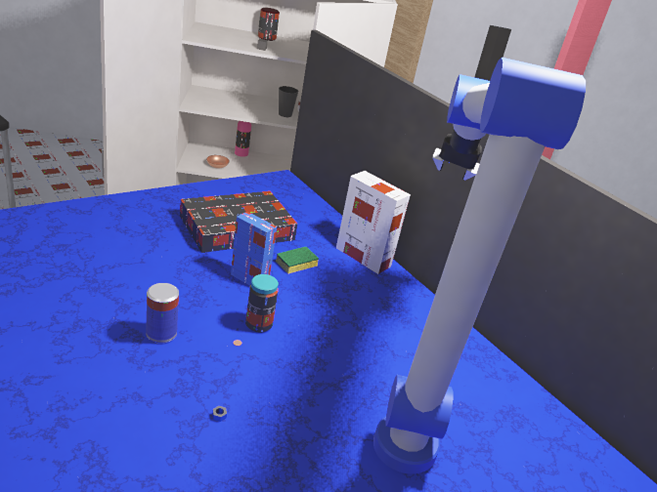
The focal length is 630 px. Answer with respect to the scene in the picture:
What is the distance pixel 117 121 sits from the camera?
7.087 feet

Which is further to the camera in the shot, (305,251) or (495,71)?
(305,251)

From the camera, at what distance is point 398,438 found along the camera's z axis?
1.200m

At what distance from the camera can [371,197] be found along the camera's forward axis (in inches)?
66.52

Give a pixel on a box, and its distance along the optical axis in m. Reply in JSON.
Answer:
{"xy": [222, 213], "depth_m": 1.785}

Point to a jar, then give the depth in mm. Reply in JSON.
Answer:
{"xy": [261, 303], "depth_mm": 1420}

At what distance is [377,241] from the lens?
172.3 cm

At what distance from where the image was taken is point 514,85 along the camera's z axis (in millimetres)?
775

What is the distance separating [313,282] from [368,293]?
149 millimetres

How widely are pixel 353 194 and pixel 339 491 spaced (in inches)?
32.72

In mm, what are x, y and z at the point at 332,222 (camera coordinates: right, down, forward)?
(14, -75, 1965)

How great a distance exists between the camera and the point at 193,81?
8.712ft

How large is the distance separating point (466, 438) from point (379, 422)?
7.72 inches

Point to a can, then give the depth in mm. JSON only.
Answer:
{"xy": [161, 312], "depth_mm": 1340}

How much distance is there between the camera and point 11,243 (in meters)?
1.603

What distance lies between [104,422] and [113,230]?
0.671 meters

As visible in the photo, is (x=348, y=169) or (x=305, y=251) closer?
(x=305, y=251)

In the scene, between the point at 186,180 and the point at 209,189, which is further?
the point at 186,180

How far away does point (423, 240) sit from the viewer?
68.55 inches

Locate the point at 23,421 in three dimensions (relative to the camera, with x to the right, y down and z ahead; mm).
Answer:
(-554, 319, 1165)
